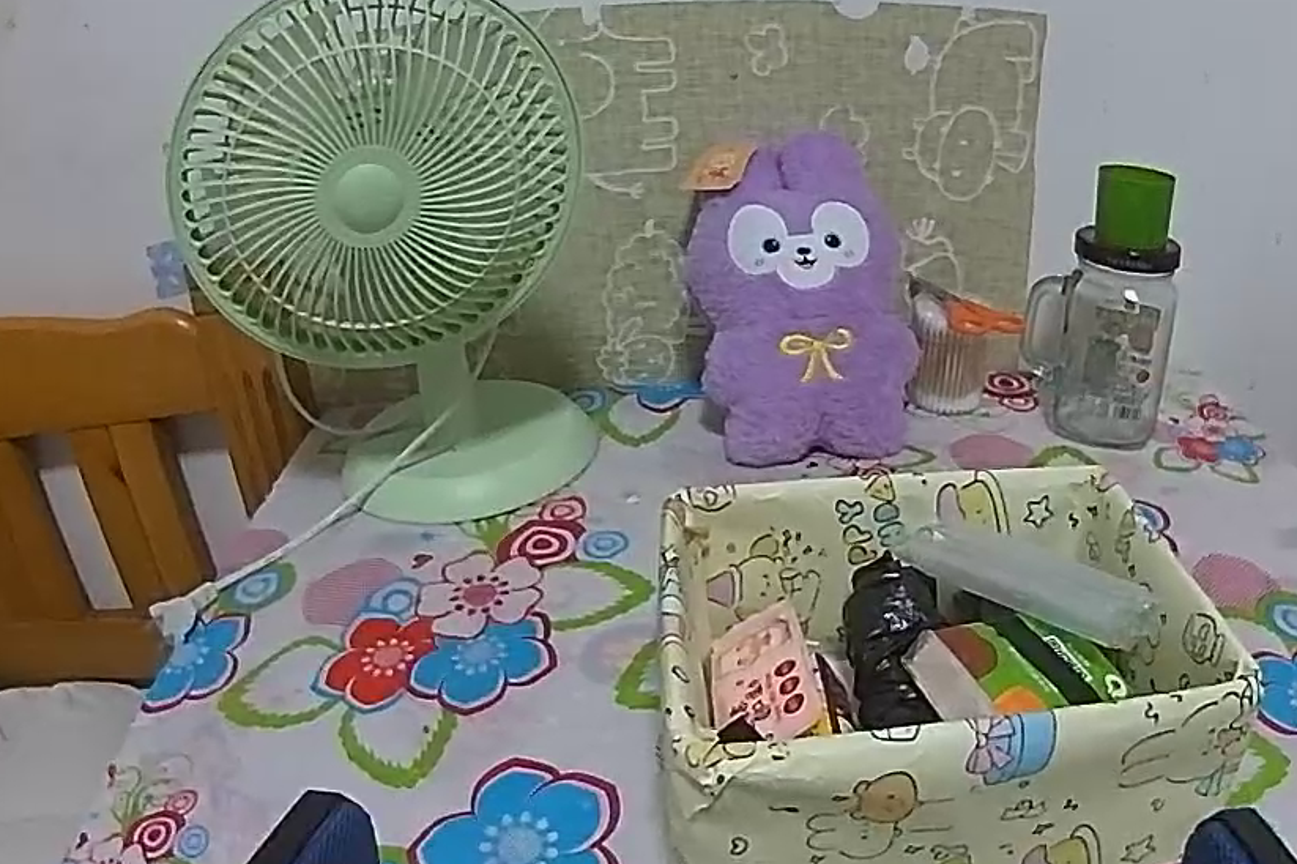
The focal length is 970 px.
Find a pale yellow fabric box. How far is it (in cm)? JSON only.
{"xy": [853, 826], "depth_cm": 28.8}
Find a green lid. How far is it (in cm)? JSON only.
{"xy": [1133, 201], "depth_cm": 55.9}
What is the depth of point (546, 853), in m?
0.357
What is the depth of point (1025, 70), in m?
0.631
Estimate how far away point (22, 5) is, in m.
0.496
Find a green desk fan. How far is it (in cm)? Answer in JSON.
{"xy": [371, 158], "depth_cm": 40.6}
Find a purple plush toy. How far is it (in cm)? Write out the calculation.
Position in the image: (791, 264)
Edge pixels: (708, 315), (899, 287)
Apparent size = sqrt((899 - 708)^2 + (315 - 287)^2) = 193 px
True size ≈ 12.4 cm
Distance = focal length * true size / apparent size = 970 * 12.4 / 193 = 62.3 cm
